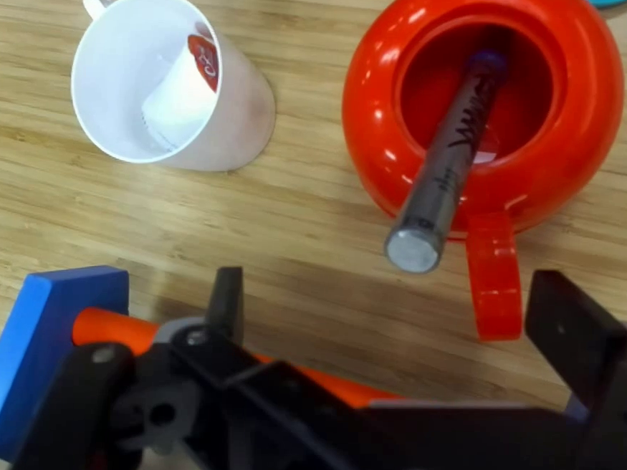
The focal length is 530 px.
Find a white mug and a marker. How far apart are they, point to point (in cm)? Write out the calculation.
White mug: at (245, 122), depth ≈ 24.8 cm
Marker: at (450, 166), depth ≈ 15.6 cm
Offset in the image plane ≈ 7.5 cm
Depth offset = 24.8 - 15.6 = 9.2 cm
Distance = sqrt(offset in the image plane^2 + depth offset^2) = sqrt(7.5^2 + 9.2^2) = 11.9 cm
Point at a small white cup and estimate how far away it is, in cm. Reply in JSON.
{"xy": [179, 102], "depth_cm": 24.9}
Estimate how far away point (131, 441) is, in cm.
11.0
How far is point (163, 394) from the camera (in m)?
0.111
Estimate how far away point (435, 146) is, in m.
0.168
